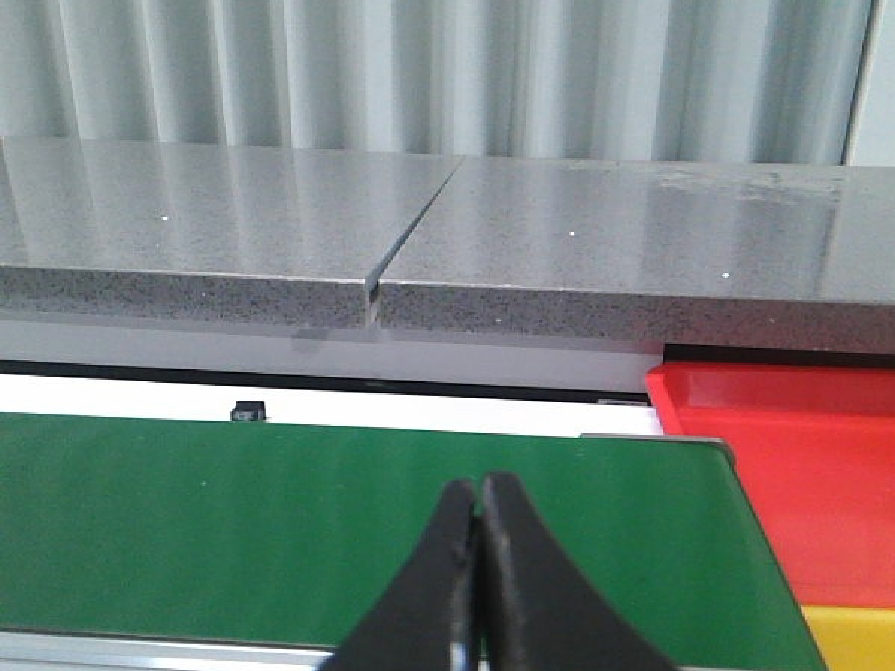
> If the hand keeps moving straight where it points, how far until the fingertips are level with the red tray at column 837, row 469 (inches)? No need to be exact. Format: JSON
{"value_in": 13}
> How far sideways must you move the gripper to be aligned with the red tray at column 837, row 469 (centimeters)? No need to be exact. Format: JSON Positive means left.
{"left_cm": -23}
